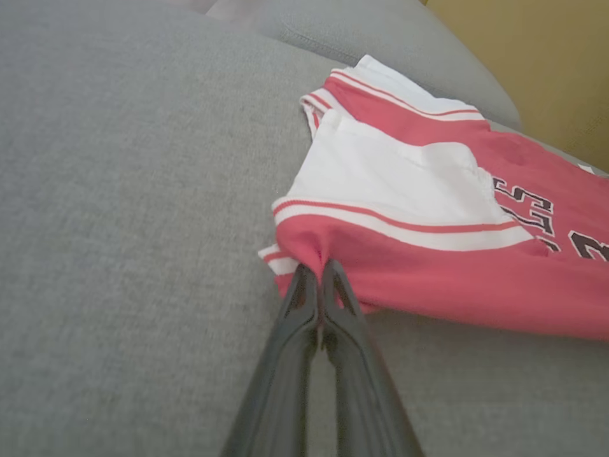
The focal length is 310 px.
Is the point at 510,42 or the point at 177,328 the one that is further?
the point at 510,42

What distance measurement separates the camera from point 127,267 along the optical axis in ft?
0.394

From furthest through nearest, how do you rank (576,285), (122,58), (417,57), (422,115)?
(417,57) → (422,115) → (122,58) → (576,285)

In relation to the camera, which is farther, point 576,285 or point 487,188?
point 487,188

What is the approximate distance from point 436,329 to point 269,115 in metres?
0.164

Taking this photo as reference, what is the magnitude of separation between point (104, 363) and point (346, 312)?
82 millimetres

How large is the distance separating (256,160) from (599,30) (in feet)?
2.529

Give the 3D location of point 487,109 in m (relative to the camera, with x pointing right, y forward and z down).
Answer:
(0.346, 0.577, -0.227)

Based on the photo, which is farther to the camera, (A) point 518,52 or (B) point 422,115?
(A) point 518,52

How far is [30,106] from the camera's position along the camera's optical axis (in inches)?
6.24

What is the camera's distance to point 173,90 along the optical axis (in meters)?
0.200

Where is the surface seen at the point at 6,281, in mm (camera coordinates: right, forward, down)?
(-102, 105, 18)

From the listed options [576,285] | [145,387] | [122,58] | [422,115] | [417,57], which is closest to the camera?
[145,387]

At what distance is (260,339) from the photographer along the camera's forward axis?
11.8 cm

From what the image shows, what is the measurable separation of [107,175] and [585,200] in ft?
1.208

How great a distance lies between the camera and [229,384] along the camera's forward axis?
0.106 metres

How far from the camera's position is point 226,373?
0.354 ft

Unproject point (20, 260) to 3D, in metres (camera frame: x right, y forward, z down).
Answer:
(-0.101, 0.111, 0.011)

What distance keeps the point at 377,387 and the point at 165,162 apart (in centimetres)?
14.3

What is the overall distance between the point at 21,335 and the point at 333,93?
0.236 metres

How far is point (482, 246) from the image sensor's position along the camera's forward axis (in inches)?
6.47

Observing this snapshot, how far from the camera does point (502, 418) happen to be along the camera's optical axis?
0.126 metres

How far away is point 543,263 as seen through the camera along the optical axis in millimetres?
155
